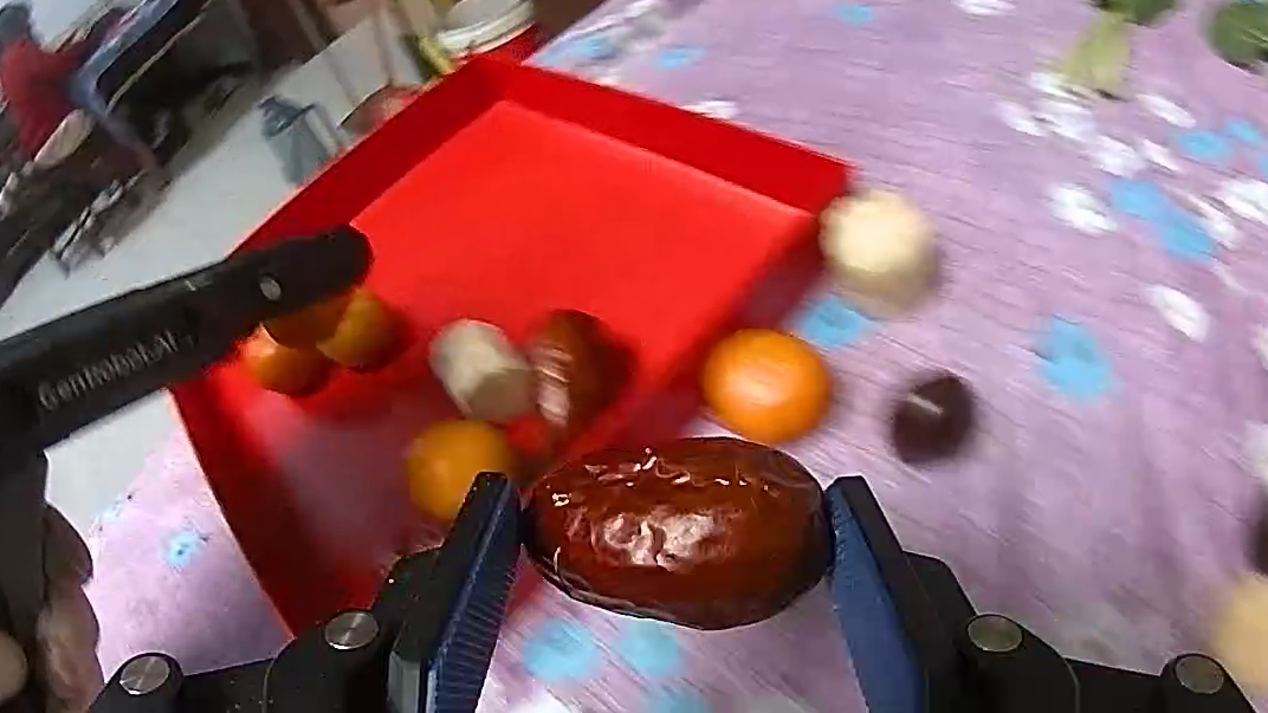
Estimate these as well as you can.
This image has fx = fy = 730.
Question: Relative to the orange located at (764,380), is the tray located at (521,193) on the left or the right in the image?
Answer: left

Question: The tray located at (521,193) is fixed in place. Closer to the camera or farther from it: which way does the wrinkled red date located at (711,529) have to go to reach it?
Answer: farther

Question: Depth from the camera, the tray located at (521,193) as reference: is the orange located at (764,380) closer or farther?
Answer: closer

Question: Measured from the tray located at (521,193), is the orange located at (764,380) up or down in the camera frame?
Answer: down

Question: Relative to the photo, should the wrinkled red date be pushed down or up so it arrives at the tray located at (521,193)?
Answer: up

